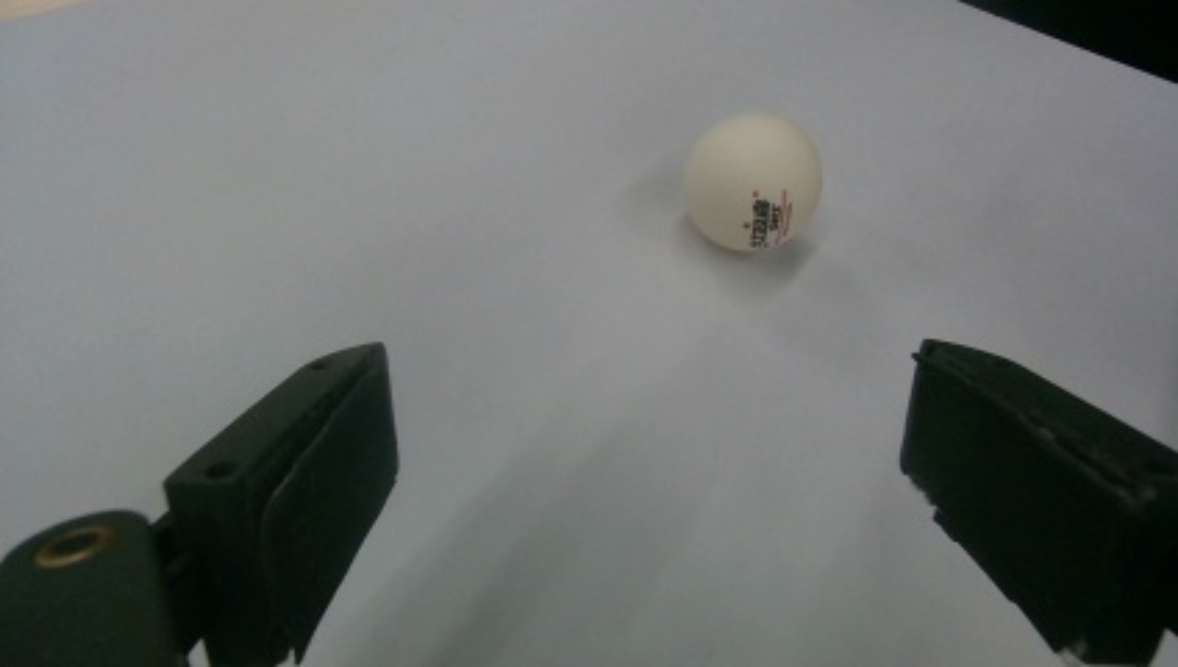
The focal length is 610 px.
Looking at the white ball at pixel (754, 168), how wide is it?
About 3.7 centimetres

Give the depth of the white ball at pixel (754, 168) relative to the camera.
About 16.1 centimetres

